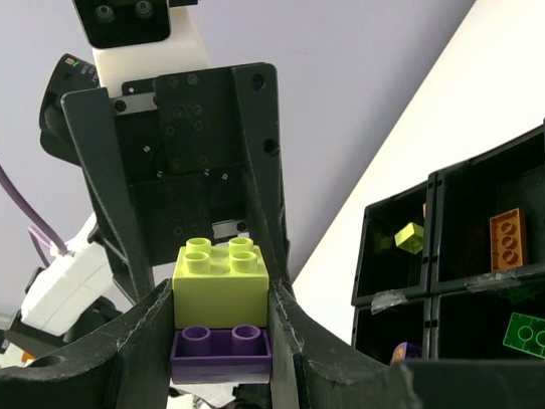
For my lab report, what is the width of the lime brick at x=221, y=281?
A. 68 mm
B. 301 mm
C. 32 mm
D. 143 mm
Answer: C. 32 mm
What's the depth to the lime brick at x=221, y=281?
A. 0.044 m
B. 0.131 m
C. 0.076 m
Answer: B. 0.131 m
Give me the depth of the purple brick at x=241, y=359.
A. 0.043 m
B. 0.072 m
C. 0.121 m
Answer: C. 0.121 m
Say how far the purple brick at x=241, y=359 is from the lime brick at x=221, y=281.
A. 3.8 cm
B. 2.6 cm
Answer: B. 2.6 cm
